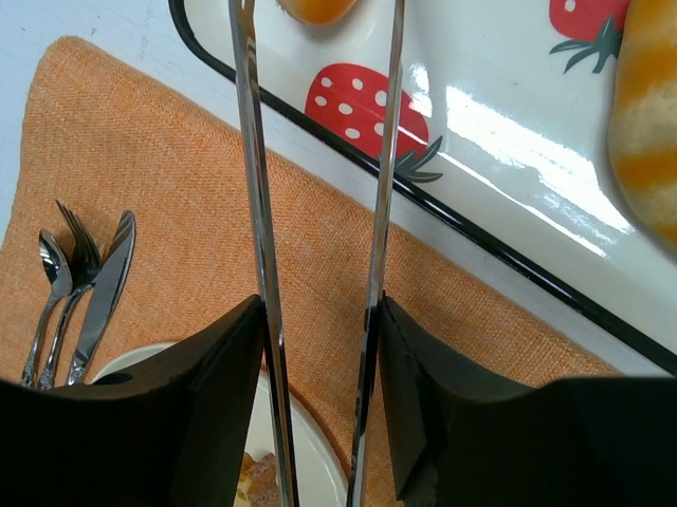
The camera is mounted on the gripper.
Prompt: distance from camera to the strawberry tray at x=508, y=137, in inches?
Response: About 7.2in.

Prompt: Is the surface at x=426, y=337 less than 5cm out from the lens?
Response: No.

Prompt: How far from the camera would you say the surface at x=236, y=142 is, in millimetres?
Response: About 218mm.

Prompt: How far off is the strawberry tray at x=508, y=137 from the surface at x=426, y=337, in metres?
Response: About 0.121m.

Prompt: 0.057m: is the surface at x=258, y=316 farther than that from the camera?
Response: Yes.

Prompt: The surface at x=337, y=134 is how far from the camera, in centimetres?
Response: About 20.6cm.

